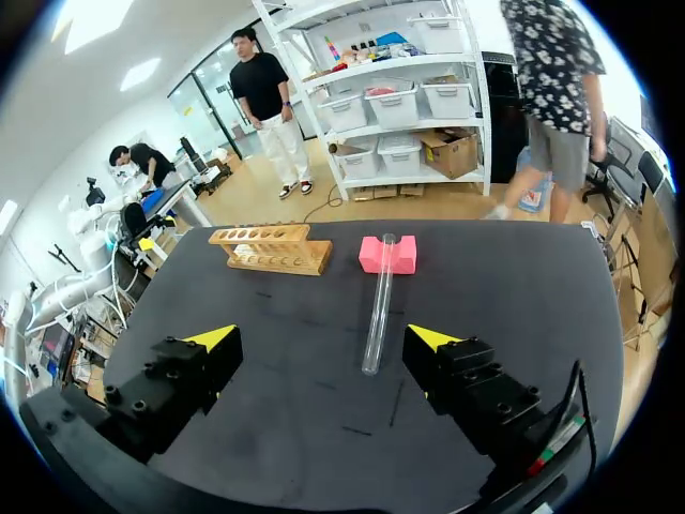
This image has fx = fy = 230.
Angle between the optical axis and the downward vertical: 44 degrees
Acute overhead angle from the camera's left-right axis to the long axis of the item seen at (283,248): 12 degrees
